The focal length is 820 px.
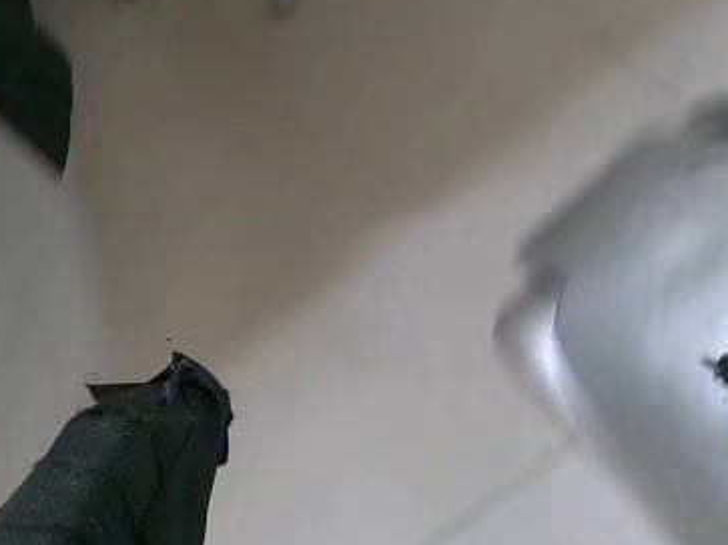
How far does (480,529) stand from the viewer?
448 mm

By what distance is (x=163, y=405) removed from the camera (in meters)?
0.089

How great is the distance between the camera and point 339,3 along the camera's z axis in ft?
2.689

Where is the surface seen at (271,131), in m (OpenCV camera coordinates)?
(-0.084, -0.133, 0.780)

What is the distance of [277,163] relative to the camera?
0.755 meters

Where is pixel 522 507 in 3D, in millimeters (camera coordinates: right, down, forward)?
(88, 129, 437)

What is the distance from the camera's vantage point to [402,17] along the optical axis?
2.509 feet

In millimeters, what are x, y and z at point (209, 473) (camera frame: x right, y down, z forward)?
(-18, 24, 99)

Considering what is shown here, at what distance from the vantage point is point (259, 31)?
867mm

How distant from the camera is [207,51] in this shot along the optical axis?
0.902 metres

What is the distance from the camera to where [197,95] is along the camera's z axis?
0.864 metres

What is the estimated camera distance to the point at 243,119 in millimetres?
807
